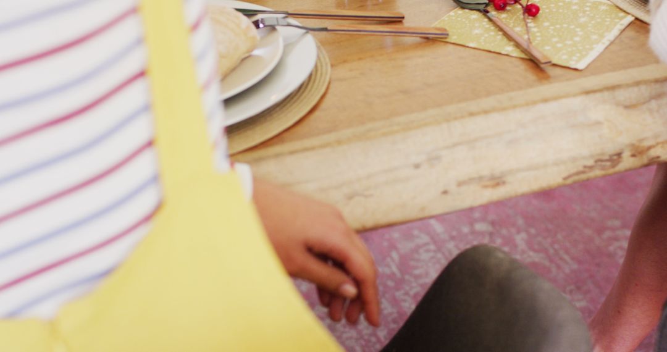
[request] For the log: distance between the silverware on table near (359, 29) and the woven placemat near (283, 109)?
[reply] 163 mm
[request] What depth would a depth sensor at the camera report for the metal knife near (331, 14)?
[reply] 1043 mm
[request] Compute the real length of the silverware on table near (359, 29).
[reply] 204 mm
